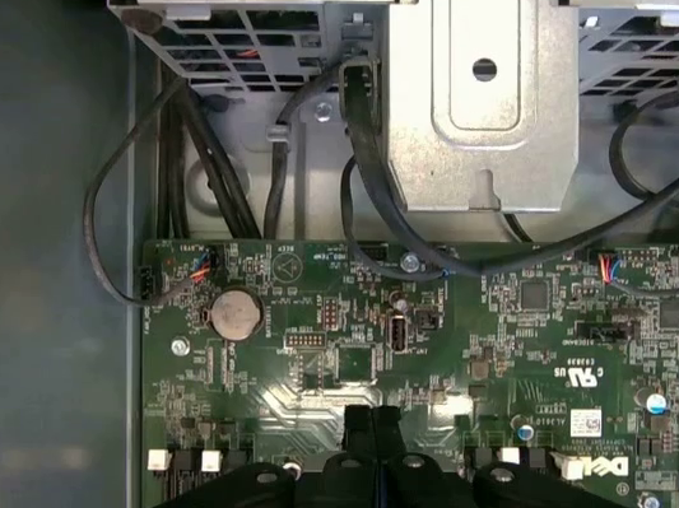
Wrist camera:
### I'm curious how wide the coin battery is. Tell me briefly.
0.022 m

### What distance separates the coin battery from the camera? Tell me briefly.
Roughly 0.202 m.

